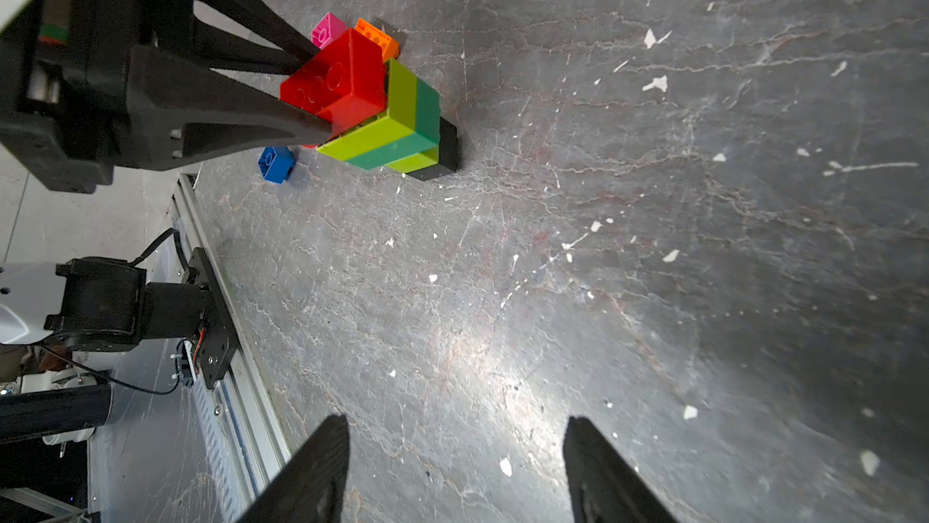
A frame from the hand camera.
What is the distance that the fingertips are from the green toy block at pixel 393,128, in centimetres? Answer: 13.5
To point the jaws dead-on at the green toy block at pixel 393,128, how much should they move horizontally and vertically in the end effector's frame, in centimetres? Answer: 3.6 to the left, 4.8 up
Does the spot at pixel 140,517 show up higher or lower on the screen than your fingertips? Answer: lower
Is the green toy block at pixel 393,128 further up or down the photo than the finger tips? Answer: up
